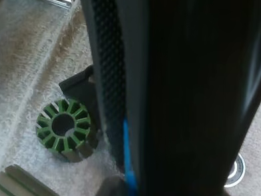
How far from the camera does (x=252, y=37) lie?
0.063m

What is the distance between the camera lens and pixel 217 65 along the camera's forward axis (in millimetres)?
64

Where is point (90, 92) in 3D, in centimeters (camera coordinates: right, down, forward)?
(-3.2, -0.5, 33.0)

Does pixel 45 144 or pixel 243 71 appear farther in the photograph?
pixel 45 144

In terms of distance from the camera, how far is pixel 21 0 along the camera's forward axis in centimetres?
37.7

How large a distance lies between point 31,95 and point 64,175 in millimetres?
75

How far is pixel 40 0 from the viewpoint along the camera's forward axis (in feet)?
1.234

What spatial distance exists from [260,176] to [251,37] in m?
0.271

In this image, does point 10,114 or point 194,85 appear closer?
point 194,85

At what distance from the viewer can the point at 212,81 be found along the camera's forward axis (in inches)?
2.59

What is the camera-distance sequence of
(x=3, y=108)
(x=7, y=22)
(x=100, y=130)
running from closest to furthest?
(x=100, y=130) < (x=3, y=108) < (x=7, y=22)

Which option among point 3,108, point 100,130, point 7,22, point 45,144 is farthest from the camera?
point 7,22

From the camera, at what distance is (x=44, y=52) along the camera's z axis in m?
0.359

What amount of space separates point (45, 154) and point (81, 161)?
30mm

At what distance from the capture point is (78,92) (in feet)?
1.083

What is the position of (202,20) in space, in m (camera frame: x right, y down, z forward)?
(0.011, -0.011, 0.059)

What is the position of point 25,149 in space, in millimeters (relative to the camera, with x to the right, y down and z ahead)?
(-85, 41, 332)

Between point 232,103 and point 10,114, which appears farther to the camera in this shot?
point 10,114

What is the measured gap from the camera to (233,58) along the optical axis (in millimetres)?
65

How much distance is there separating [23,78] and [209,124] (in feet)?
0.990

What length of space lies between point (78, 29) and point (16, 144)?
0.113 m

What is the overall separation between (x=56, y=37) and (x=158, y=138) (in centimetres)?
30.7

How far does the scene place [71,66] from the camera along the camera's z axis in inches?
13.89
